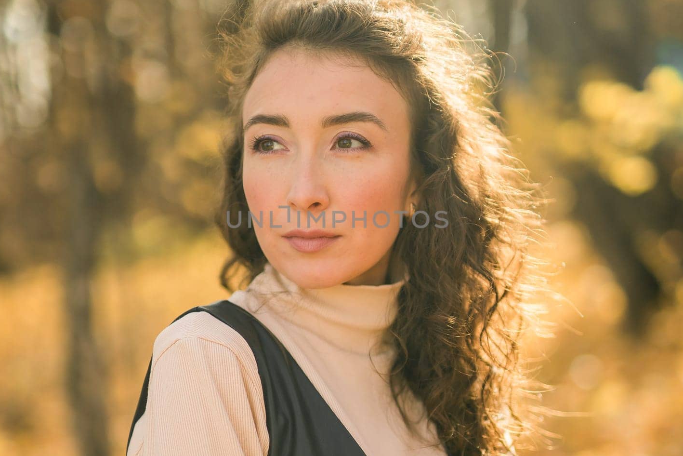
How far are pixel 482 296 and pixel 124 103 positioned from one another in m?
2.66

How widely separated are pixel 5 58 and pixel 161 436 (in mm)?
3230

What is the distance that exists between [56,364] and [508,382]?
516 centimetres

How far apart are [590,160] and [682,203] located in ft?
6.54

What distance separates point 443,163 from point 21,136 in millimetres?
3829

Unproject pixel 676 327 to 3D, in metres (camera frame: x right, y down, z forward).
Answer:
(3.51, 1.04, 6.75)

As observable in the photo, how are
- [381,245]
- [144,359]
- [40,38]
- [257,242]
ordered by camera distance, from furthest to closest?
[144,359], [40,38], [257,242], [381,245]

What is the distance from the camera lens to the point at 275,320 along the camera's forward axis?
163 centimetres

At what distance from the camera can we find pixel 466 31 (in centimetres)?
222

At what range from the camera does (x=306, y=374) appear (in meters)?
1.56

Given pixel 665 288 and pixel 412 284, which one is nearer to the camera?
pixel 412 284

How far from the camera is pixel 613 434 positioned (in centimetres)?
494

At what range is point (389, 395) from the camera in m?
1.77

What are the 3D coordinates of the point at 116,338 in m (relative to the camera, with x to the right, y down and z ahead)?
(-1.98, 0.97, 5.63)

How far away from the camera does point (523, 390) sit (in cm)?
215

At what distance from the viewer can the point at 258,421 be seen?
144 cm

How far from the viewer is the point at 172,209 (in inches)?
262

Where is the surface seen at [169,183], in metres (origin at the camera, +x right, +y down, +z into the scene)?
(-1.64, -0.42, 6.06)

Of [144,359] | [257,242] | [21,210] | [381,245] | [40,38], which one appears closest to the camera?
[381,245]

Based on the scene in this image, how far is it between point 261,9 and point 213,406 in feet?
3.86

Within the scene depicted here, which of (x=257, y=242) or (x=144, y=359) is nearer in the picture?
(x=257, y=242)

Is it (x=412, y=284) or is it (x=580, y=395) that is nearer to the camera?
(x=412, y=284)

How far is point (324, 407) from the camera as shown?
1.53m
